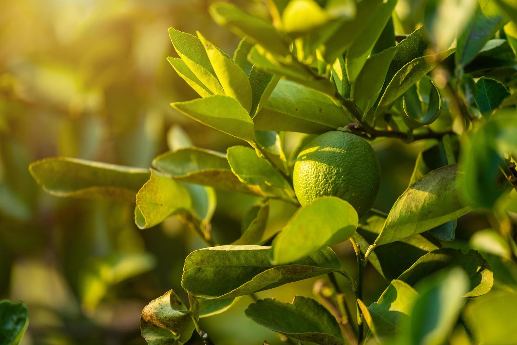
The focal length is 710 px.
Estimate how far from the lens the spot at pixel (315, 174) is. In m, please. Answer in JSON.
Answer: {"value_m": 0.392}
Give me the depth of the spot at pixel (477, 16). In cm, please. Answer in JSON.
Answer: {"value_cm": 39.1}
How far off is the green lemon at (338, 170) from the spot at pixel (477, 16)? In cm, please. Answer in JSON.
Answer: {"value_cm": 11.4}
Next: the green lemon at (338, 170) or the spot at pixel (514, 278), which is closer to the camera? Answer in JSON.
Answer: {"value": "green lemon at (338, 170)"}
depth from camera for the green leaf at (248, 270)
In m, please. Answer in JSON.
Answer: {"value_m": 0.393}
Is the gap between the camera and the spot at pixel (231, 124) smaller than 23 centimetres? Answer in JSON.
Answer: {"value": false}
